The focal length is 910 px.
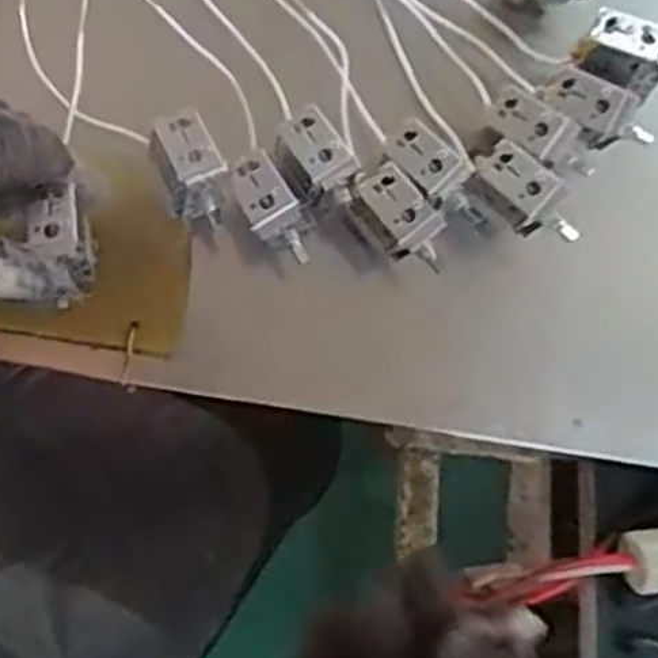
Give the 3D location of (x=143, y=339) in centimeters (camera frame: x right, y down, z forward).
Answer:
(-9.5, 0.4, 46.1)

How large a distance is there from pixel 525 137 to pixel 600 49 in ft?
0.201

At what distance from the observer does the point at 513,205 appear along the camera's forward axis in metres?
0.431

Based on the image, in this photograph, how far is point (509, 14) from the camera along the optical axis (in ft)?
1.672

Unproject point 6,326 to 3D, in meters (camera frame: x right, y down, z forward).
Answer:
(-0.165, -0.002, 0.451)

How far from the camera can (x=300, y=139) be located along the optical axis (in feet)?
1.370

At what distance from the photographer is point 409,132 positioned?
16.74 inches

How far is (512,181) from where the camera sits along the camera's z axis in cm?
43.1

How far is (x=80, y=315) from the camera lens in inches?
18.14

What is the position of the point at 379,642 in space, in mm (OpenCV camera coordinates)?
(19, 135, 443)

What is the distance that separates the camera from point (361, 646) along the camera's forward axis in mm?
443

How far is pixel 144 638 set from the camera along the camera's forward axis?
0.538 metres

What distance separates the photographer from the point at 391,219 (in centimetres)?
42.2
